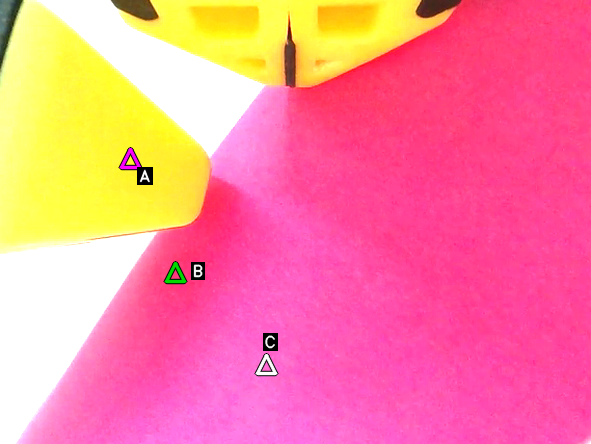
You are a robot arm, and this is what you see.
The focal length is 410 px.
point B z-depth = 4.6 inches.
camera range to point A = 2.6 inches.
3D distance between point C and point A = 2.2 inches.
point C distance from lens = 3.7 inches.
